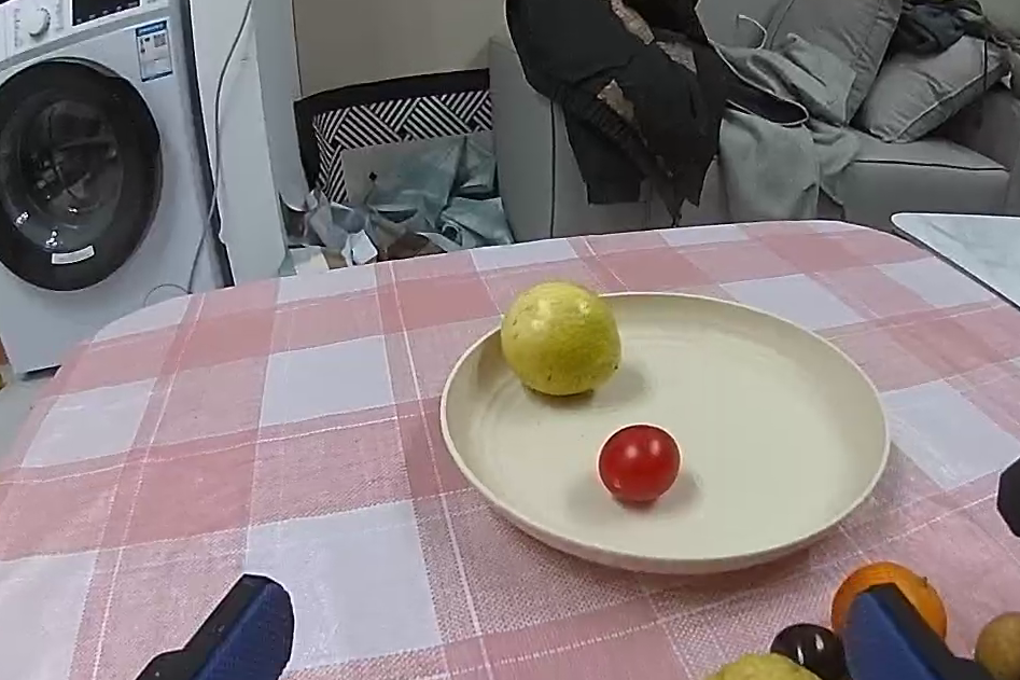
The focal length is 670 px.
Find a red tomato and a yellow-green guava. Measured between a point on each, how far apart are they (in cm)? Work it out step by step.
Red tomato: pixel (640, 465), depth ≈ 24.9 cm
Yellow-green guava: pixel (561, 341), depth ≈ 29.0 cm
Gap across the image ≈ 5.8 cm
Depth gap = 29.0 − 24.9 = 4.1 cm
Straight-line distance = √(gap across the image² + depth gap²) = √(5.8² + 4.1²) = 7.1 cm
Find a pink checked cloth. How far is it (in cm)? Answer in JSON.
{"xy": [327, 491], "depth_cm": 27.1}
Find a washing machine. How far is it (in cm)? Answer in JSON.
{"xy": [69, 190], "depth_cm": 113.2}
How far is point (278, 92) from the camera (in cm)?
127.0
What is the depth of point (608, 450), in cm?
25.6
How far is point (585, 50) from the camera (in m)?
0.978
